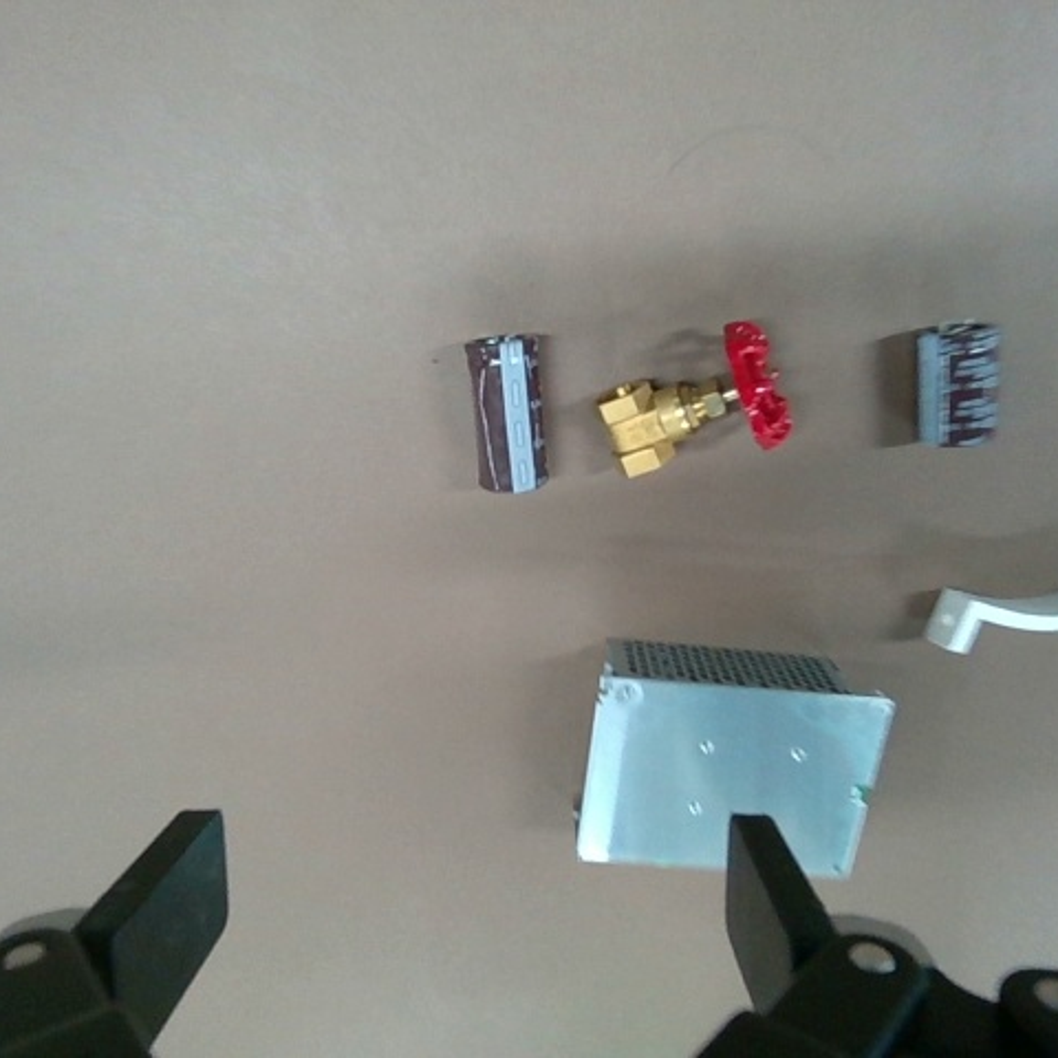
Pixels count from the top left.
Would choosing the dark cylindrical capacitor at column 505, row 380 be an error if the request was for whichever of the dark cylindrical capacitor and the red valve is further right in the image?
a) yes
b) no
a
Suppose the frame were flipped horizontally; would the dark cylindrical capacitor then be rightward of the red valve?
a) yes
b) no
a
